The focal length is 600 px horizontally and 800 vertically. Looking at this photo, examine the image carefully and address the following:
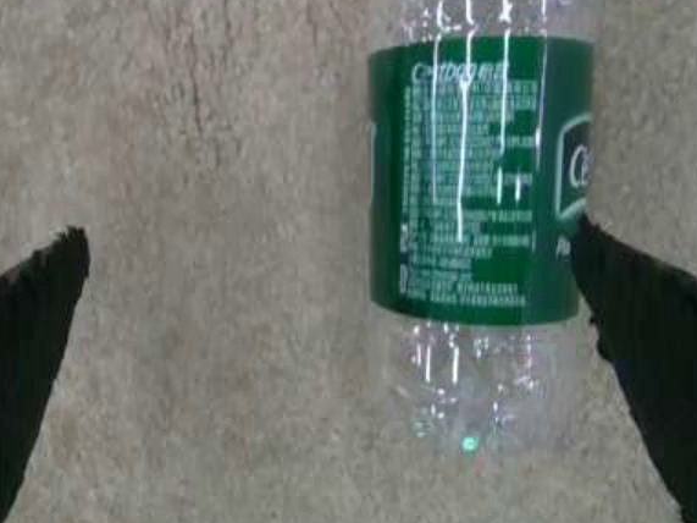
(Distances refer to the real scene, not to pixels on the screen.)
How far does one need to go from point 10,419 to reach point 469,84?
117 millimetres

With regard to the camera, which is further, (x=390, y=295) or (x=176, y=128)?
(x=176, y=128)

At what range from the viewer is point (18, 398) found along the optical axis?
0.090 meters

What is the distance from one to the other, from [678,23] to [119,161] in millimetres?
197

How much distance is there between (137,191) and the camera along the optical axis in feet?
0.761

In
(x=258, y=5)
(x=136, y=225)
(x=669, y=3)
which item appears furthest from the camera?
(x=136, y=225)

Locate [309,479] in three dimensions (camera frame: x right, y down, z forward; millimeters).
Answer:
(-16, 66, 239)

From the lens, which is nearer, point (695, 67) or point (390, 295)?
point (390, 295)

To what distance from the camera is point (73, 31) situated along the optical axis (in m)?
0.225

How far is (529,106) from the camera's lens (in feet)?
0.499

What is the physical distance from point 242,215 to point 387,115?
81mm

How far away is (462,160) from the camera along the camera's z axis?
15.3 cm

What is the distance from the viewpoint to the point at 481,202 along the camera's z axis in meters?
0.154

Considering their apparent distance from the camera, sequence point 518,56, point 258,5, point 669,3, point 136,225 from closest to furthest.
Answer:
point 518,56, point 669,3, point 258,5, point 136,225

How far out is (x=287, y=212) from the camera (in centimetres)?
22.2

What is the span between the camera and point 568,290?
0.163 meters

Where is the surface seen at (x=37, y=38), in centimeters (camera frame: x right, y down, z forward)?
(-12.7, -6.8, 22.9)

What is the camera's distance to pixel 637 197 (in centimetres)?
20.0

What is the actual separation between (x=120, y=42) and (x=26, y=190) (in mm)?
67

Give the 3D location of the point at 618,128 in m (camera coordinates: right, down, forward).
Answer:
(0.085, -0.032, 0.198)

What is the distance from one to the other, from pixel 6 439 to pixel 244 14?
15.5 cm

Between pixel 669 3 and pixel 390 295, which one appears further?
pixel 669 3
